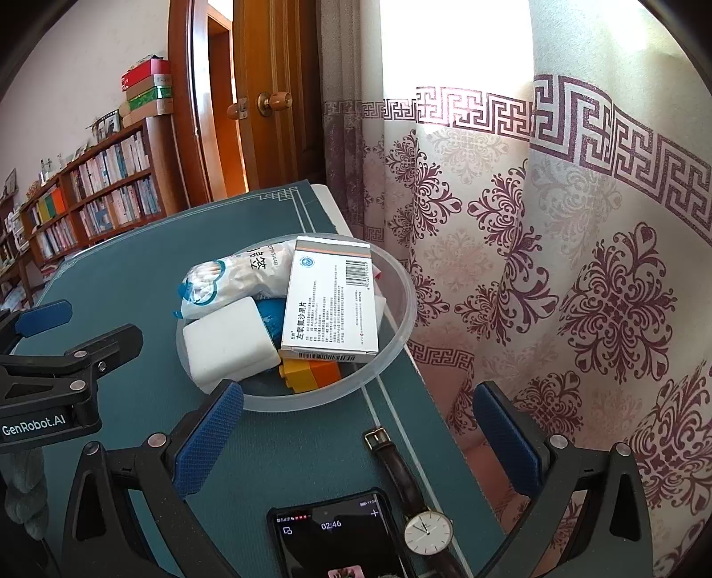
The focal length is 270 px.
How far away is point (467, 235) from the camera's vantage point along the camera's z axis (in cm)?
31.9

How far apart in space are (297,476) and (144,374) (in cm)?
19.2

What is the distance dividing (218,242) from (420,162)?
0.329 metres

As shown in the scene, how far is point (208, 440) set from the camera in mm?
74

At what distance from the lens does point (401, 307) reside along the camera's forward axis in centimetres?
24.7

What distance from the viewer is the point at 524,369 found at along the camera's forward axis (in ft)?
0.647

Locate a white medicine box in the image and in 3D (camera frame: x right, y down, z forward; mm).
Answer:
(331, 302), at (-17, 1, 190)

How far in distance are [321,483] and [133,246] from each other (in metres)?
0.575

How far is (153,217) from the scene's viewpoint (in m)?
1.097

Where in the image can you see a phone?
(338, 538)

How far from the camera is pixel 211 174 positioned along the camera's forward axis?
1256 mm

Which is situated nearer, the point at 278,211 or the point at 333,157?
the point at 278,211

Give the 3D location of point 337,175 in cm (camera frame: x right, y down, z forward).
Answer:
(-6.9, -43.3, 87.6)

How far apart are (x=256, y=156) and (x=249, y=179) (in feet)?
0.207

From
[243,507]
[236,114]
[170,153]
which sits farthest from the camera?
[170,153]

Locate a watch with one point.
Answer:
(427, 531)

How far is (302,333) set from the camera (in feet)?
0.564

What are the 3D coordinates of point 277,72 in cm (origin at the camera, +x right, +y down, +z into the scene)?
(-22.2, -63.6, 53.7)

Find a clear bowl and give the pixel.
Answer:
[400,329]

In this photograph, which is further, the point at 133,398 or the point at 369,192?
the point at 369,192

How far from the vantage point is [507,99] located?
0.663ft
